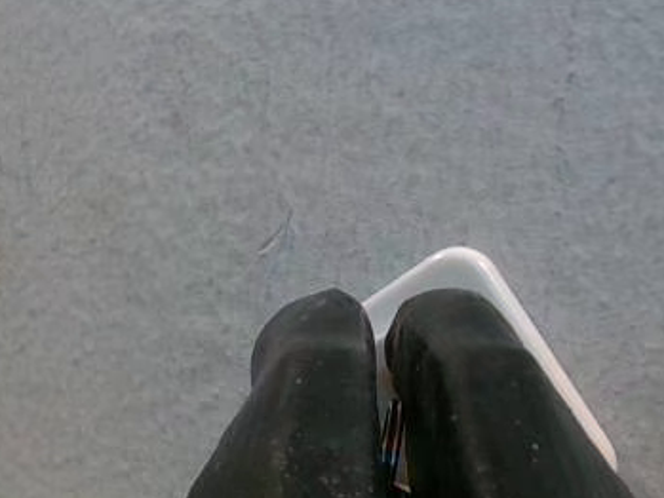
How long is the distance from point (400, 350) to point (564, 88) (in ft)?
0.14

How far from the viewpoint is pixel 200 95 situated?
0.14 meters

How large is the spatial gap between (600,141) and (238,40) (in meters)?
0.06

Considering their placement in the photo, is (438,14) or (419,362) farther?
(438,14)

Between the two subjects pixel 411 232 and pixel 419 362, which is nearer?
pixel 419 362

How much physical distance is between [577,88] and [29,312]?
0.362ft

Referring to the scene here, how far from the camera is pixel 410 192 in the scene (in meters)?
0.12

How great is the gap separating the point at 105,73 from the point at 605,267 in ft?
0.32

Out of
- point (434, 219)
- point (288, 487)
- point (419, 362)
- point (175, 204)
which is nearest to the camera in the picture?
point (288, 487)

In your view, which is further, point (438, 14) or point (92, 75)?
point (92, 75)

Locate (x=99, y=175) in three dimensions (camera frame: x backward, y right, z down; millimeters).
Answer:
(-145, -44, -14)

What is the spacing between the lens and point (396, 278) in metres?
0.12

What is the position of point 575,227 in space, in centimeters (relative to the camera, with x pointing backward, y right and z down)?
(-10.6, 3.3, -0.3)

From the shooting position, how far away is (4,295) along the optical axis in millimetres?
156

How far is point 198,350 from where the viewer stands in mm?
134

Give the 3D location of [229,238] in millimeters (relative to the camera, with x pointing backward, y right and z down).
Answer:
(-132, -18, -2)

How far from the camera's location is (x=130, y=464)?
14.0cm

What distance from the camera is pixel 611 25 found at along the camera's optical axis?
0.346 ft

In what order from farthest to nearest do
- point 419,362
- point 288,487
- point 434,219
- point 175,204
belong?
1. point 175,204
2. point 434,219
3. point 419,362
4. point 288,487

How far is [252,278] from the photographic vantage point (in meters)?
0.13

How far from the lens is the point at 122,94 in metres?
0.14
